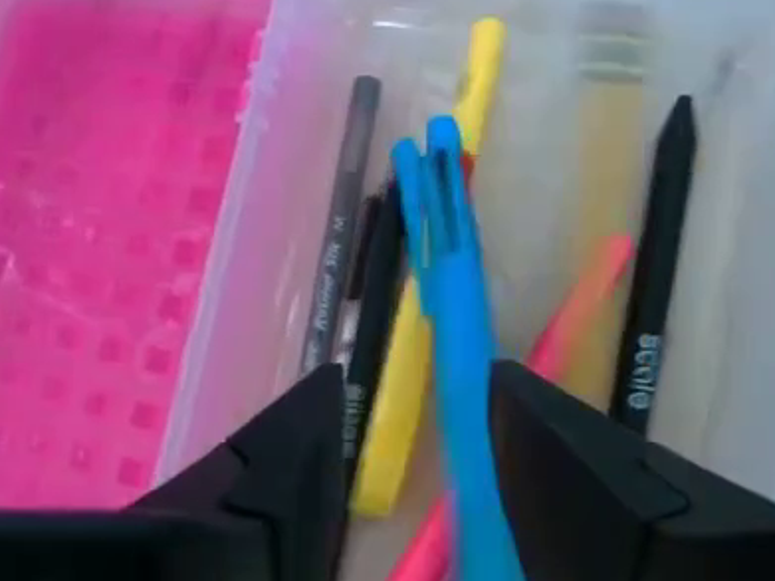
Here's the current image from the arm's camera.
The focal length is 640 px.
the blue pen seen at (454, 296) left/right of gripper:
right
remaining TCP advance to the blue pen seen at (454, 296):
2.1 inches
